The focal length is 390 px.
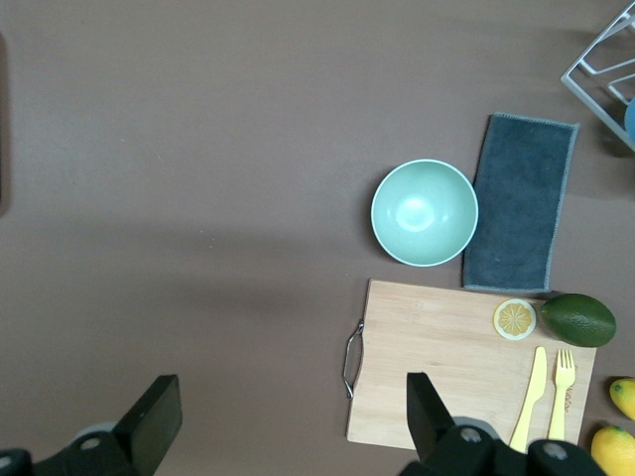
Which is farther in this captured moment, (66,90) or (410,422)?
(66,90)

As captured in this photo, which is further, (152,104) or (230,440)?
(230,440)

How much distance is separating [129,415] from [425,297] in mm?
457

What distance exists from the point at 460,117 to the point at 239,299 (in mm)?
391

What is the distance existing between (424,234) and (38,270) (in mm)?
536

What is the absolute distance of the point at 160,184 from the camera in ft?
1.71

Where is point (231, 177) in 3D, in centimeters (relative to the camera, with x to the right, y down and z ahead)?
(-11.9, -8.5, 52.1)

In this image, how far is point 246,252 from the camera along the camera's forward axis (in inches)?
20.86

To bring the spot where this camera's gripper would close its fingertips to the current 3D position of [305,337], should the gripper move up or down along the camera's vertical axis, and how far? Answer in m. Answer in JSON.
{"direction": "down", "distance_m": 0.079}

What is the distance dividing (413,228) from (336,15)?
0.982ft

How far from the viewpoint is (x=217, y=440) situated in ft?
1.82

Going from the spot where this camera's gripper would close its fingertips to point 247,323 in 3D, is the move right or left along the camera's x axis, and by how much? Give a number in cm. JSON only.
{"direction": "left", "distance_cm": 9.1}

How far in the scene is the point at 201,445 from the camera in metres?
0.56

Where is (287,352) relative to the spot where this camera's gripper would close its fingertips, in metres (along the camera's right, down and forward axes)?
(-0.035, 0.100, 0.379)

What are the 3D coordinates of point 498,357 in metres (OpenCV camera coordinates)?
(0.250, 0.165, 0.534)

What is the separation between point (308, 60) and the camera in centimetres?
50.7

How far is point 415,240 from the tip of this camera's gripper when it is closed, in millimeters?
379

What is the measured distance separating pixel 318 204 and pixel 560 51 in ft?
1.25

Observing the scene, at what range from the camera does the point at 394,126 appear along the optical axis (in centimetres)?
51.5

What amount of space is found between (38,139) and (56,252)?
0.510 ft

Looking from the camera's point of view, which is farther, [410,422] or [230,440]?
[230,440]

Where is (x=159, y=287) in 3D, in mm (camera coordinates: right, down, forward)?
(-224, 67, 534)

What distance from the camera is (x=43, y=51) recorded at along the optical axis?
50.6cm

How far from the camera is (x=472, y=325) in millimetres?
530

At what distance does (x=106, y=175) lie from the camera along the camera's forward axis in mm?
520
